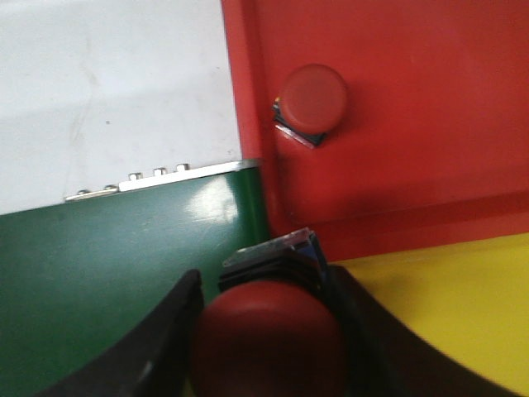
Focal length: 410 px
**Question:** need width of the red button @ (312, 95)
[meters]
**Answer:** 0.036 meters.

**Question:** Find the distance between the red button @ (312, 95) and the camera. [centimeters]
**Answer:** 21.8 centimeters.

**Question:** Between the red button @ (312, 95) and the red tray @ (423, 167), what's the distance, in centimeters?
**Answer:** 11.9 centimeters.

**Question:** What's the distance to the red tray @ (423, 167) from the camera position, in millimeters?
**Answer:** 290 millimeters.

